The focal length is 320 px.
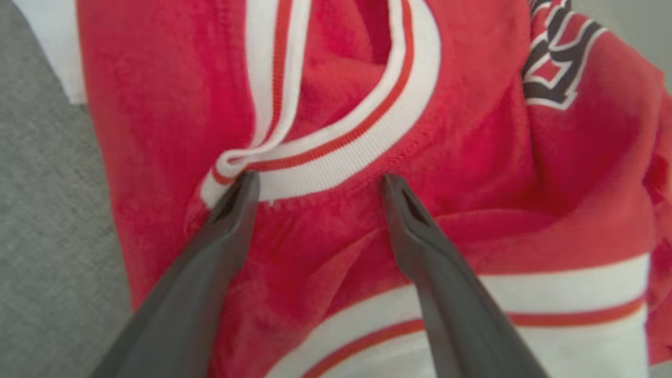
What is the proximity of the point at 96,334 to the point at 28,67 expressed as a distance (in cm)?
6.6

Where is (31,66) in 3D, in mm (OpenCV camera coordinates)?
(-71, -28, 63)

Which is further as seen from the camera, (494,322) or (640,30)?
(640,30)

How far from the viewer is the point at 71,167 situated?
0.068 meters

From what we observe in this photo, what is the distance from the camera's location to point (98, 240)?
72 mm

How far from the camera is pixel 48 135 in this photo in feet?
0.216

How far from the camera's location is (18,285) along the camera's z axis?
65 millimetres

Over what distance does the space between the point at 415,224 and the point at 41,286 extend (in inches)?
3.62

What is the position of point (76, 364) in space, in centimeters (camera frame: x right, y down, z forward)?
(-6.3, 4.3, 7.1)

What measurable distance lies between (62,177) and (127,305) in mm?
35

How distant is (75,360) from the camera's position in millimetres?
71

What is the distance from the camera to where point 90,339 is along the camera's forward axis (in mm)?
72

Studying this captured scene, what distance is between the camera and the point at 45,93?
0.213 ft

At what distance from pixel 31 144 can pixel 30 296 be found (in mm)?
36

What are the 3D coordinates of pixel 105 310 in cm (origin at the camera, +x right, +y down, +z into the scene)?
(-5.6, 3.0, 7.3)

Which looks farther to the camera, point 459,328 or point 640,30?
point 640,30

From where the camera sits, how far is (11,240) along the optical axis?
6.4 cm

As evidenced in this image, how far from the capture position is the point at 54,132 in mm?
66

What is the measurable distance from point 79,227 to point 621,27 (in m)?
0.272
